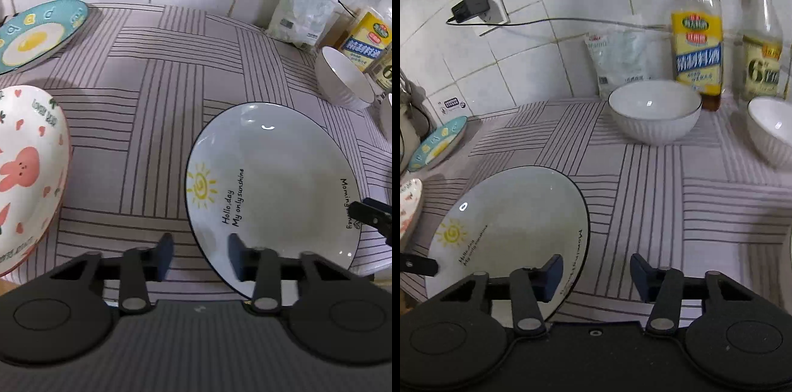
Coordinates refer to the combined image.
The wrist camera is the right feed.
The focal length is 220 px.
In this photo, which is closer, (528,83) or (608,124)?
(608,124)

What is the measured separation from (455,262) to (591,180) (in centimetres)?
19.9

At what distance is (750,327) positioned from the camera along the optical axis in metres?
0.045

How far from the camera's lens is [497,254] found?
0.238m

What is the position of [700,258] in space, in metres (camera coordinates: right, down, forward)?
(0.100, 0.059, 0.191)

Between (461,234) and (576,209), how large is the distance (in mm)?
157

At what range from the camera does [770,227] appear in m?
0.189

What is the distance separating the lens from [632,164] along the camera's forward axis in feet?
0.942

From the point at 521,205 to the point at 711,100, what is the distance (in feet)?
1.111

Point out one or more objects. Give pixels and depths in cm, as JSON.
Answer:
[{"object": "white bag", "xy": [622, 60], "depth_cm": 33.4}, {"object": "yellow sun", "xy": [451, 233], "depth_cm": 24.0}]

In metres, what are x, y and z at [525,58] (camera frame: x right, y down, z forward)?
(-0.151, -0.301, 0.406)

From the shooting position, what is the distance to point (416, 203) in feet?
1.154

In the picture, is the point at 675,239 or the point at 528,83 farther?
the point at 528,83

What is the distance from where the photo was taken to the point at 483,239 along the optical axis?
25.5 centimetres

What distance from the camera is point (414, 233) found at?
307 mm

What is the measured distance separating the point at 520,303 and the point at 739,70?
0.492m

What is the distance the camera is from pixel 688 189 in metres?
0.244

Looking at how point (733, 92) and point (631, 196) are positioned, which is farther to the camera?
point (733, 92)
